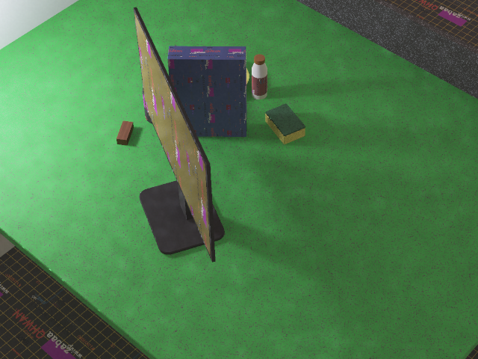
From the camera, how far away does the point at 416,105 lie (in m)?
2.694

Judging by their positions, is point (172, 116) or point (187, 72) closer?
point (172, 116)

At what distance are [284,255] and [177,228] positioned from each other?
0.277 meters

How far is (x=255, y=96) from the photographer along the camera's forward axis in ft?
8.898

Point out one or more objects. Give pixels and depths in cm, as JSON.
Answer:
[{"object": "bottle", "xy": [259, 78], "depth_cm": 265.7}, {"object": "box", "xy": [211, 87], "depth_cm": 248.9}]

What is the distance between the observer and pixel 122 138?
2596 millimetres

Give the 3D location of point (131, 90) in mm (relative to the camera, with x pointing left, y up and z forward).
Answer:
(306, 255, 2752)

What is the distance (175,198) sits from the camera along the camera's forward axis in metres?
2.470

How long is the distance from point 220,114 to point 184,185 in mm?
370

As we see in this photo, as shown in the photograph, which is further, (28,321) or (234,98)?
(28,321)

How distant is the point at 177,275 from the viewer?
7.623 feet

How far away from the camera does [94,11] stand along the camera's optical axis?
2.986 metres

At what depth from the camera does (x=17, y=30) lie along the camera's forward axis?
2.889m

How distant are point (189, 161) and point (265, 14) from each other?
0.999m

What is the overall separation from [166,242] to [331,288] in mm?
418

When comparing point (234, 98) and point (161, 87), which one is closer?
point (161, 87)

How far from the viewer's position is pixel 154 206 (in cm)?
245.5

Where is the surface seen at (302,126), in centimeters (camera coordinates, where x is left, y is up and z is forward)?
(-17.2, 14.4, 259.5)
